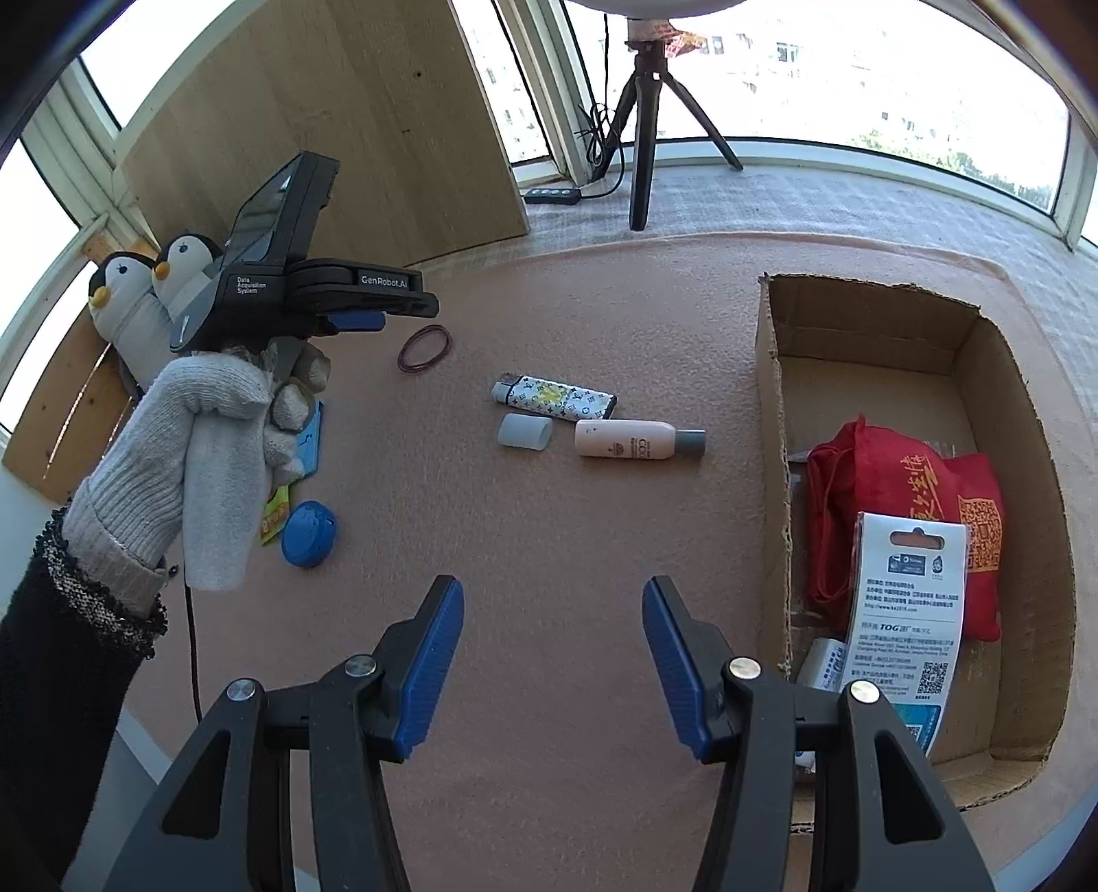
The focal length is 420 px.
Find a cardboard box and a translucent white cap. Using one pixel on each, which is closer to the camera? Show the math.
Cardboard box: at (821, 372), depth ≈ 22.3 cm
Translucent white cap: at (528, 431), depth ≈ 25.5 cm
Compare the depths: 22.3 < 25.5
Closer to the camera: cardboard box
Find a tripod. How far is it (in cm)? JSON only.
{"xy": [646, 143], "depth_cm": 29.2}
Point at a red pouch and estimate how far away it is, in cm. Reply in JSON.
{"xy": [871, 468], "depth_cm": 15.0}
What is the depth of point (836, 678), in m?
0.125
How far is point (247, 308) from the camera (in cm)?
14.5
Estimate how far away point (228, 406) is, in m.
0.160
